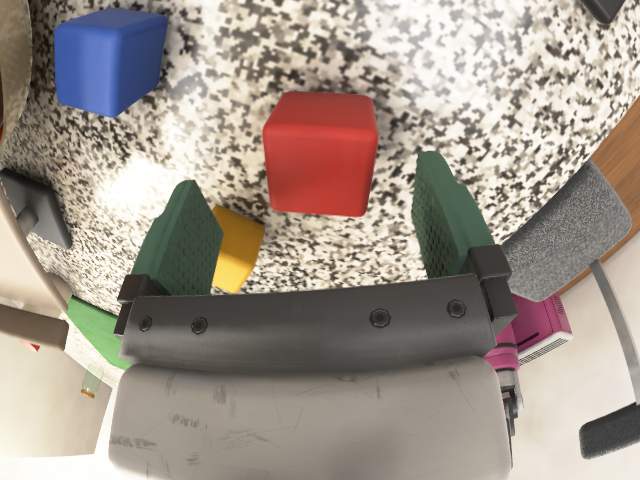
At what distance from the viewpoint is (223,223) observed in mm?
204

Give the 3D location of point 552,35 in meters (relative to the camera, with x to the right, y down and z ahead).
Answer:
(0.126, -0.111, 0.096)

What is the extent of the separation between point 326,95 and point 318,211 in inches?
2.38

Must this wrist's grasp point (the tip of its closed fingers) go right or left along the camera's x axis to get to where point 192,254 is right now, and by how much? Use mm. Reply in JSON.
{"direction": "left", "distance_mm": 47}

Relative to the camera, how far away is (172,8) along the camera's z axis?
0.110 m

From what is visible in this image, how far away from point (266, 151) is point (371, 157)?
4.5 centimetres

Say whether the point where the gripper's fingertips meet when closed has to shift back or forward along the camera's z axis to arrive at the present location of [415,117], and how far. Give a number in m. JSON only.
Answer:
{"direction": "forward", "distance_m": 0.022}

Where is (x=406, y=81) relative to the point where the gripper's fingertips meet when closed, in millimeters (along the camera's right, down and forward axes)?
(51, -64, 7)

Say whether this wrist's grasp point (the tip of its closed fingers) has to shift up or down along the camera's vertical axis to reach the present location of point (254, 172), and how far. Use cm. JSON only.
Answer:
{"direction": "up", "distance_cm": 2.6}

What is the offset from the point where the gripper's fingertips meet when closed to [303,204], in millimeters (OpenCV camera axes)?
(-3, 2, 13)

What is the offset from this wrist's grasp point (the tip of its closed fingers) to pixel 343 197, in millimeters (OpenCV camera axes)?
(16, 0, 7)

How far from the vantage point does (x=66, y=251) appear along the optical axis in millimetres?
300

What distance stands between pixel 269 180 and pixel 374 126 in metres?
0.054

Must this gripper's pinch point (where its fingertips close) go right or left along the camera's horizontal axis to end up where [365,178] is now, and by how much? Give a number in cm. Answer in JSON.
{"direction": "right", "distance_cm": 2.6}

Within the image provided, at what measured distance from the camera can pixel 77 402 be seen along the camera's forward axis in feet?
3.418

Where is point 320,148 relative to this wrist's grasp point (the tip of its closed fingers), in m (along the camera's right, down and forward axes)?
(0.006, -0.018, -0.011)

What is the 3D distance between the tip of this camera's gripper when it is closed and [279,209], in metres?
0.023

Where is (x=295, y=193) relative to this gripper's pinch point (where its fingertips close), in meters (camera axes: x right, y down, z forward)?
(-0.006, -0.002, 0.008)

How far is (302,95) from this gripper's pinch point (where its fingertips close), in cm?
5.5

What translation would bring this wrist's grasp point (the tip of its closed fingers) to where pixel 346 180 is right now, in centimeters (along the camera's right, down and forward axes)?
(1.7, -0.7, 0.0)
